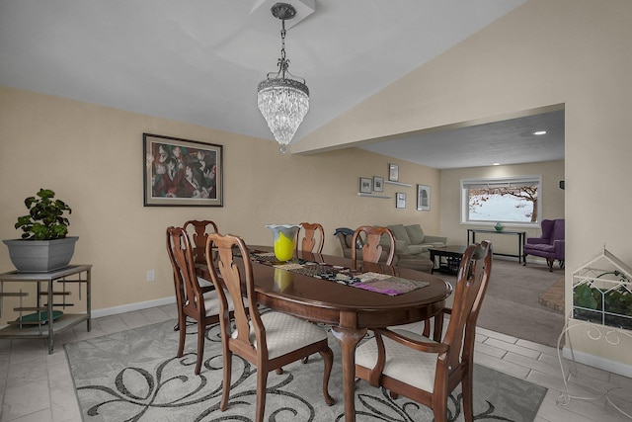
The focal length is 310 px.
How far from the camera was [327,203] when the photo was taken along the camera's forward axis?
210 inches

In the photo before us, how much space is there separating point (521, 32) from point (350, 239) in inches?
138

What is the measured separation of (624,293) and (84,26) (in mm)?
4006

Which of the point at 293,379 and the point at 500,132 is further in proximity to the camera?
the point at 500,132

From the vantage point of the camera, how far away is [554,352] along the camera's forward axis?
2.52 m

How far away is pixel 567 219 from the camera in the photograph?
95.0 inches

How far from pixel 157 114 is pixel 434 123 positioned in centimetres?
292

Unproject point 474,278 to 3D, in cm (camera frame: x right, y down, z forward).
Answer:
(62, 26, 124)

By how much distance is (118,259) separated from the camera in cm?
330

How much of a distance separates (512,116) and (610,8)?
0.85m

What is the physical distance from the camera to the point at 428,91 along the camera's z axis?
3.04m

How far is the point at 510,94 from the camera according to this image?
254cm

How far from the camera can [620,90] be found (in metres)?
2.14

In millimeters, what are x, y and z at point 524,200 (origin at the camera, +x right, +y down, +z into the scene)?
(4799, -250, 7230)

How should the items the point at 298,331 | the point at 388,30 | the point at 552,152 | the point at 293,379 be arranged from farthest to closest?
the point at 552,152 > the point at 388,30 > the point at 293,379 > the point at 298,331

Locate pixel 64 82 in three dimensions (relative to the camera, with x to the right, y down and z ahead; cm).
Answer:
(-222, -113, 278)

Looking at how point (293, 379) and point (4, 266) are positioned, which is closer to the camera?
point (293, 379)

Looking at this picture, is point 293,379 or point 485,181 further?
point 485,181

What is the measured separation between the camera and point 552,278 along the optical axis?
210 inches

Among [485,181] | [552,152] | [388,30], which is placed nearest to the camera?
[388,30]

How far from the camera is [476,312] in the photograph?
144cm

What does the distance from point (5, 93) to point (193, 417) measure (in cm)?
309

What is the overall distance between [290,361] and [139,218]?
2.65 metres
